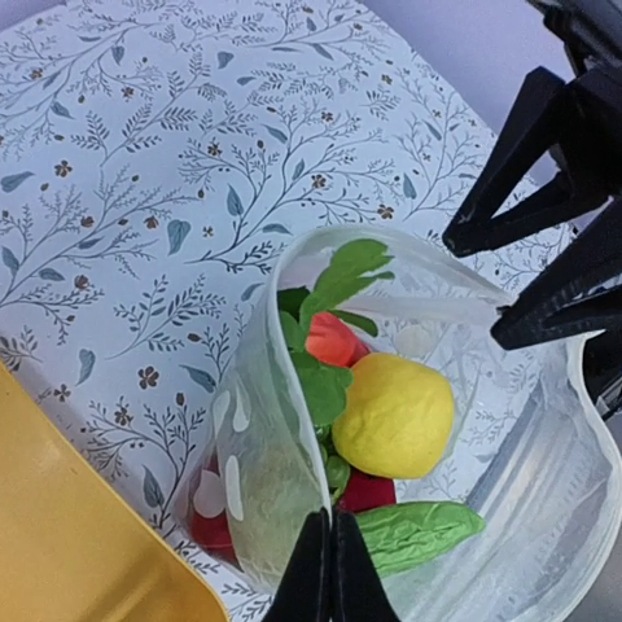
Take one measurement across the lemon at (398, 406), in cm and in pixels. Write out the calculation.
Real size ≈ 6.7 cm
Endpoints: (376, 474), (414, 361)
Size in the image = √((414 - 376)² + (474 - 361)²) = 119 px
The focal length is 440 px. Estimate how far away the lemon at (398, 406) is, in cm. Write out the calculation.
Distance = focal length · real size / size in the image = 440 · 6.7 / 119 = 24.8 cm
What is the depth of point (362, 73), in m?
0.501
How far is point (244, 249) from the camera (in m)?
0.373
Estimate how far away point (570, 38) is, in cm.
8.4
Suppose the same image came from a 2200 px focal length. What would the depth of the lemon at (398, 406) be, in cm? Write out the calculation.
Distance = focal length · real size / size in the image = 2200 · 6.7 / 119 = 123.9 cm
